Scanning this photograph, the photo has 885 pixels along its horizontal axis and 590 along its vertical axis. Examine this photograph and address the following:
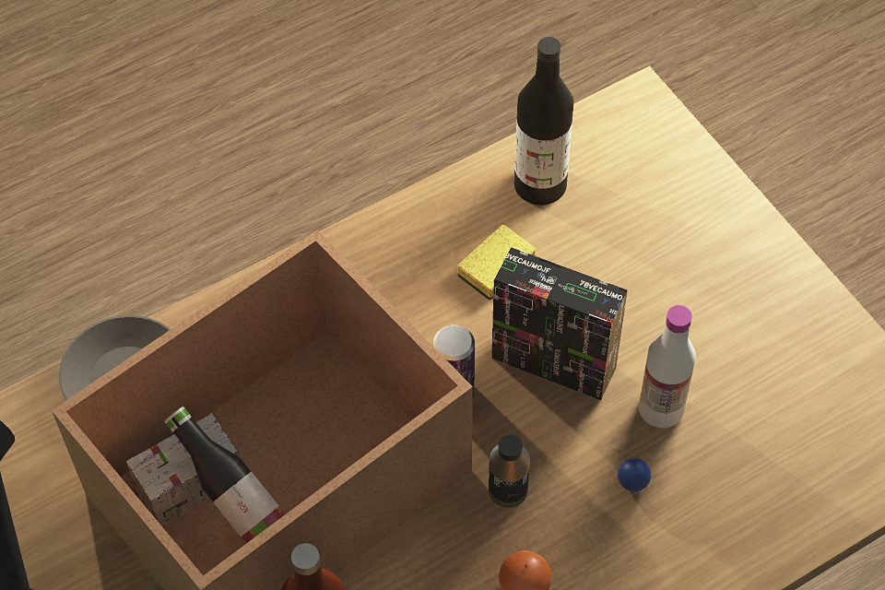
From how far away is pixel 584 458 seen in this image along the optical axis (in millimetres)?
2284

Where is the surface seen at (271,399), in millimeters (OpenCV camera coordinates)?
(-227, 139, 2332)

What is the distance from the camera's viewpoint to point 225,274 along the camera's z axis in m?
3.372

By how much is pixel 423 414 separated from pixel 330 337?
0.348 meters

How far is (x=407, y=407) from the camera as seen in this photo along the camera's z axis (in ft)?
7.533

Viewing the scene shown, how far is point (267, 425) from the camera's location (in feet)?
7.583

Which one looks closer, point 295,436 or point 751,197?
point 295,436

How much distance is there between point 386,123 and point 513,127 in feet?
0.842

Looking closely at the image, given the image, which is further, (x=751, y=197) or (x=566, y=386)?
(x=751, y=197)

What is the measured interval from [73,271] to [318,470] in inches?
49.75

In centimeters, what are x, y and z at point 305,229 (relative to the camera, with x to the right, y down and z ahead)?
(-26.7, -12.9, 342.8)

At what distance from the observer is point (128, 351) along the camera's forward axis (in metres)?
2.373

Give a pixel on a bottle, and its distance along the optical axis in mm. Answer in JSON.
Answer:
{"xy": [668, 371], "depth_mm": 2188}

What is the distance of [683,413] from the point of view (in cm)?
231.8

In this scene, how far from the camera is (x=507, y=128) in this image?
355.6 cm

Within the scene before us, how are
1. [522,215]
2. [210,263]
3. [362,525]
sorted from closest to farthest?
[362,525]
[522,215]
[210,263]

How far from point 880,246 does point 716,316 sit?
110.7 centimetres

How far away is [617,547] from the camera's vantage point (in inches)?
87.24

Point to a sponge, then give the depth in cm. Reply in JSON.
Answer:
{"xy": [490, 259], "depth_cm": 242.2}
